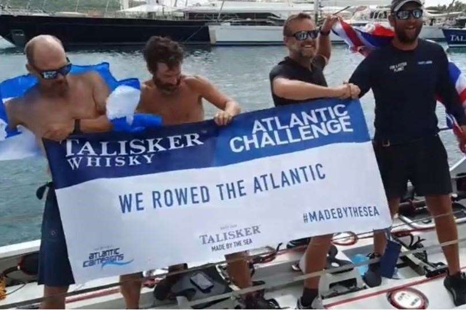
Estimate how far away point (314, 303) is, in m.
3.197
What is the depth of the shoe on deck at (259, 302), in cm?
317.6
